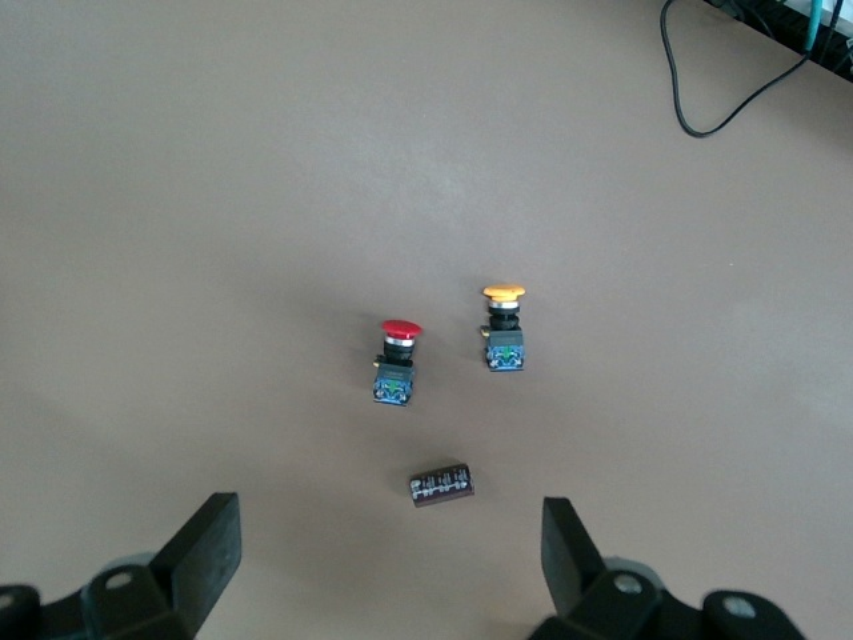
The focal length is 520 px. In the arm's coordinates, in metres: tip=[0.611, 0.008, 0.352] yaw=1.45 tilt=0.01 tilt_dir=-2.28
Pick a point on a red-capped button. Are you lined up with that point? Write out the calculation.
Red-capped button: at (401, 330)
Spot straight below the gripper: (418, 342)
Gap right in the image: about -0.014 m
Gap up in the image: about 0.015 m
Image right, in the arm's axes = (cos(yaw), sin(yaw)) = (cos(1.45), sin(1.45)) = (0.121, 0.993)
Image up, in the arm's axes = (-sin(yaw), cos(yaw)) = (-0.993, 0.121)
Move = gap right * image right + gap up * image up = -0.014 * (0.121, 0.993) + 0.015 * (-0.993, 0.121) = (-0.017, -0.012) m
New position = tip + move = (0.611, 0.008) + (-0.017, -0.012) = (0.594, -0.004) m
Length of the move = sqrt((-0.017)^2 + (-0.012)^2) = 0.021 m
Lined up (within 0.02 m)? 0.021 >= 0.02, so no
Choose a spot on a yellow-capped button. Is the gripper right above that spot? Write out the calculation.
Yellow-capped button: at (499, 292)
Spot straight below the gripper: (418, 342)
Gap right in the image: about 0.078 m
Gap up in the image: about 0.050 m
Image right, in the arm's axes = (cos(yaw), sin(yaw)) = (cos(1.45), sin(1.45)) = (0.121, 0.993)
Image up, in the arm's axes = (-sin(yaw), cos(yaw)) = (-0.993, 0.121)
Move = gap right * image right + gap up * image up = 0.078 * (0.121, 0.993) + 0.050 * (-0.993, 0.121) = (-0.040, 0.084) m
New position = tip + move = (0.611, 0.008) + (-0.040, 0.084) = (0.571, 0.092) m
Length of the move = sqrt((-0.040)^2 + 0.084^2) = 0.093 m
Lined up (within 0.02 m)? 0.093 >= 0.02, so no
